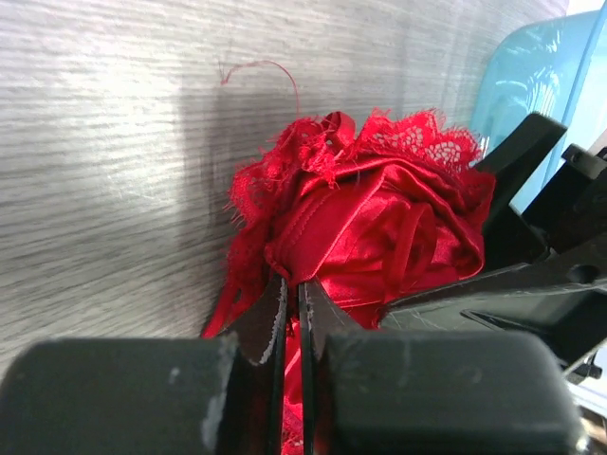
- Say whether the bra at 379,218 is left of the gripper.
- nope
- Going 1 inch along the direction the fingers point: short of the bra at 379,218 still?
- nope
